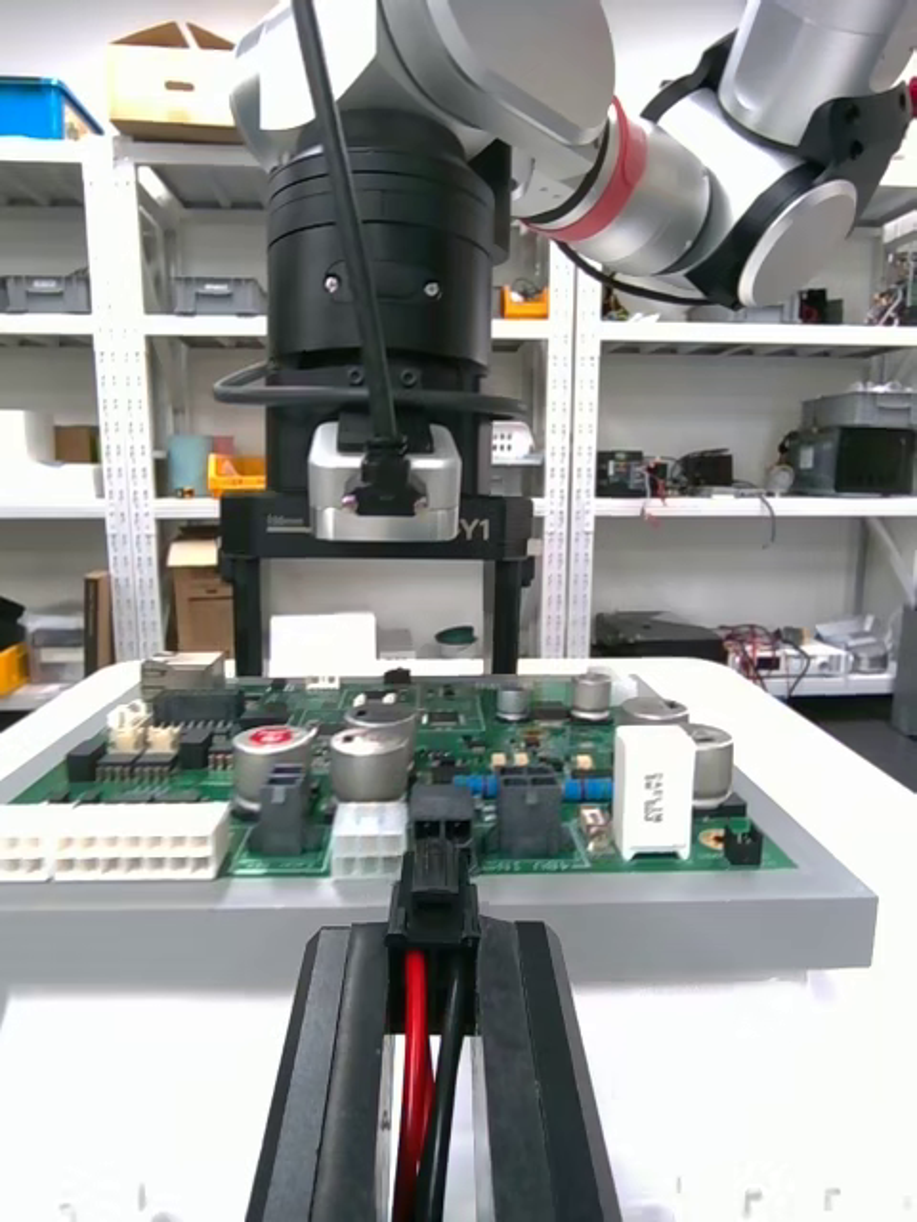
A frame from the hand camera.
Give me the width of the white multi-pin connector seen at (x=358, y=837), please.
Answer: I'd say 1.5 cm.
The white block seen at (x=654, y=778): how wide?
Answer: About 1.7 cm.
